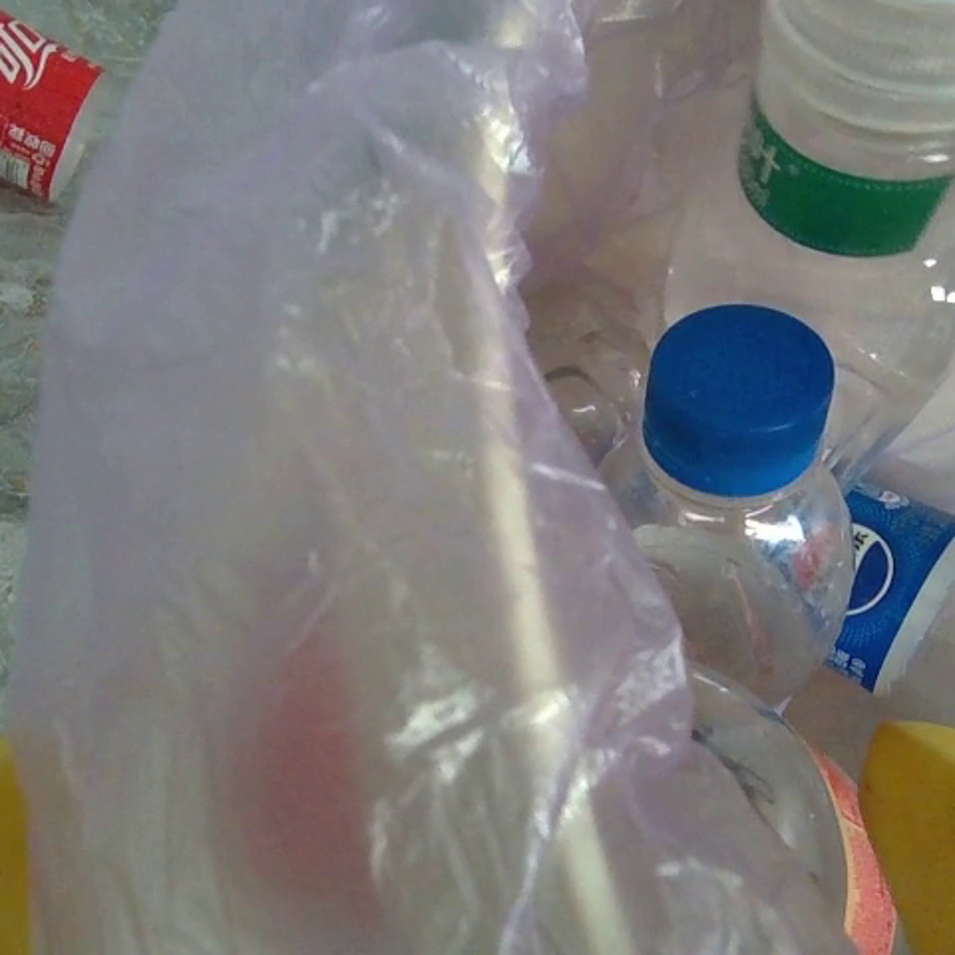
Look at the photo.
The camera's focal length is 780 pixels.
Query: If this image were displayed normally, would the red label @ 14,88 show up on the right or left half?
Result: left
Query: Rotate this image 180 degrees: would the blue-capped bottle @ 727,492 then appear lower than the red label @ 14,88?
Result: no
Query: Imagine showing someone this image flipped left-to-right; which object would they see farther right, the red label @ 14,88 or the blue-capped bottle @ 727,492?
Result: the red label
